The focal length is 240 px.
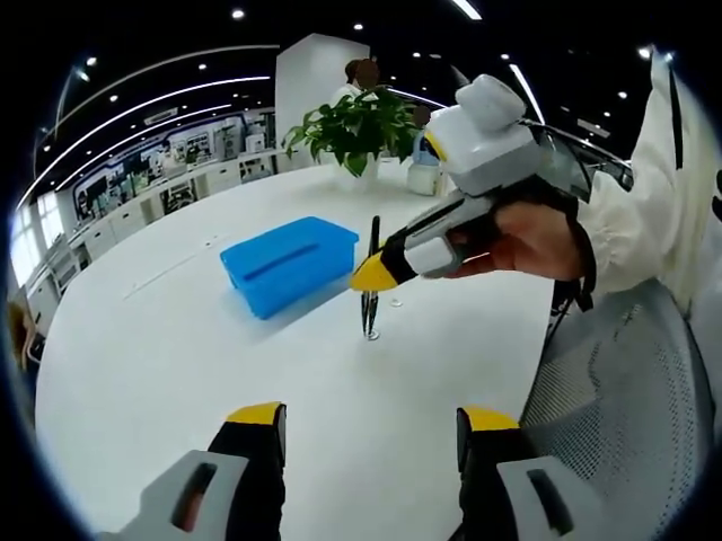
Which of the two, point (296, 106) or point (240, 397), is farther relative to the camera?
point (296, 106)

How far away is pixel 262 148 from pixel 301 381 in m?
3.326

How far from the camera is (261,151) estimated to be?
244.2 cm

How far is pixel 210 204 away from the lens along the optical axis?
2.176 ft

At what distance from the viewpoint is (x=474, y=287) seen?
321 mm

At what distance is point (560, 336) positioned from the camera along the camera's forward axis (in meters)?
0.243

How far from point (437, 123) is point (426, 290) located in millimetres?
222

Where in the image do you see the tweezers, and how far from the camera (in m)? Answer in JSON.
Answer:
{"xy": [370, 308], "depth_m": 0.228}

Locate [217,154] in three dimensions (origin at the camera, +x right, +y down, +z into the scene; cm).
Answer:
(-196.9, -170.1, 214.7)

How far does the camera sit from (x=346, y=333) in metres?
0.252

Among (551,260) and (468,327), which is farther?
(468,327)

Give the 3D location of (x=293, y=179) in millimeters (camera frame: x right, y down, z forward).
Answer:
(-319, -441, 839)

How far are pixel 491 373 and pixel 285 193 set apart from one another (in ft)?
2.420

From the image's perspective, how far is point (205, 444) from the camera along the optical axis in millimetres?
137

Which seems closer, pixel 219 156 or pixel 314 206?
pixel 314 206

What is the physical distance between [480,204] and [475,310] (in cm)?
18.3

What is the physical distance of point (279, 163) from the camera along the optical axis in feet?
9.906

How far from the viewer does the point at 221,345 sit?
22.6cm
